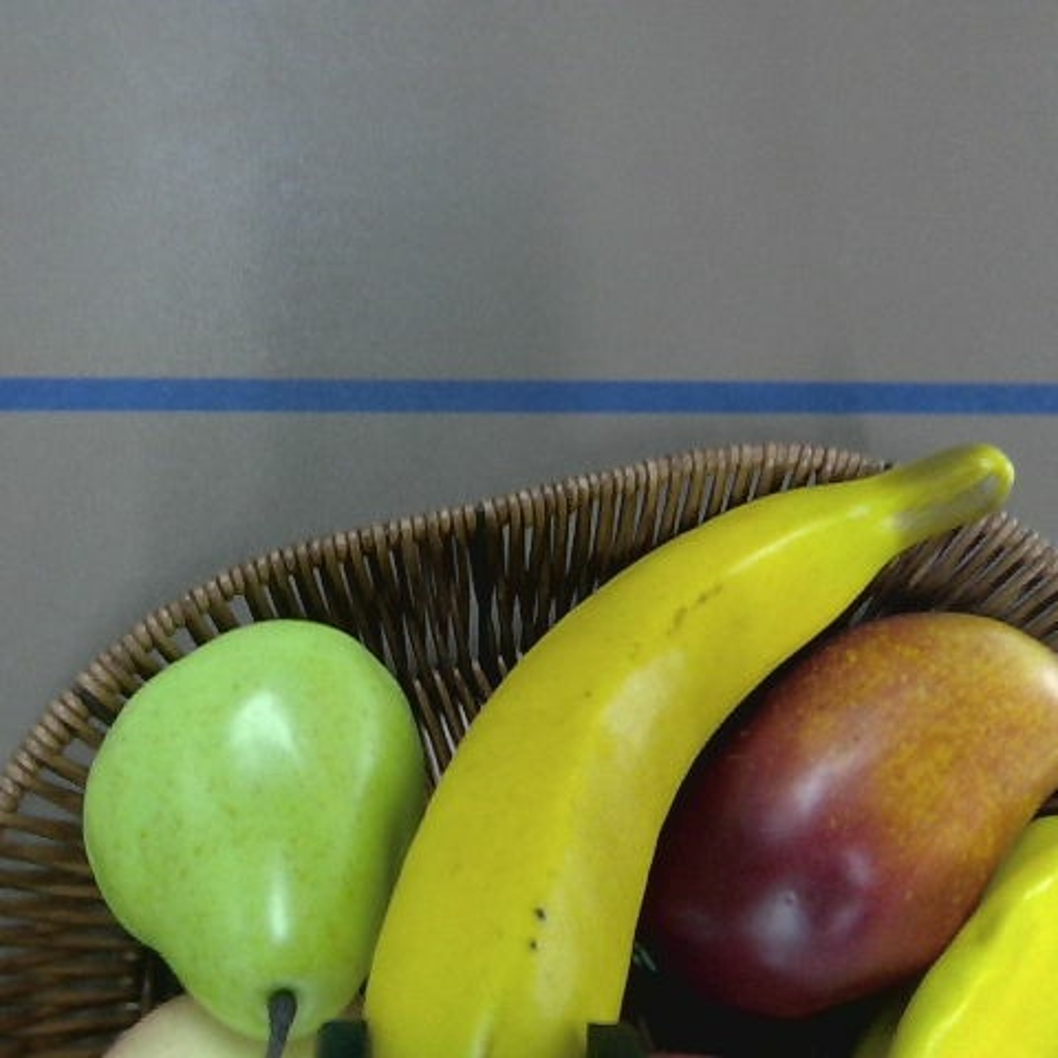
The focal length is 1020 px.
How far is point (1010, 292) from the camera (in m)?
0.320
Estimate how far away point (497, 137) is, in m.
0.320
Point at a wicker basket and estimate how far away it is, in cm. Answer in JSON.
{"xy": [413, 578], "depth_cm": 26.1}
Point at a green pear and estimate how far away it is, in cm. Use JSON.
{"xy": [256, 816], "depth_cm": 19.5}
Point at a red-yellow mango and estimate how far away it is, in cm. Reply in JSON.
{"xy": [876, 803], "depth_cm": 20.3}
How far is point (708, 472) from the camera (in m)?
0.263
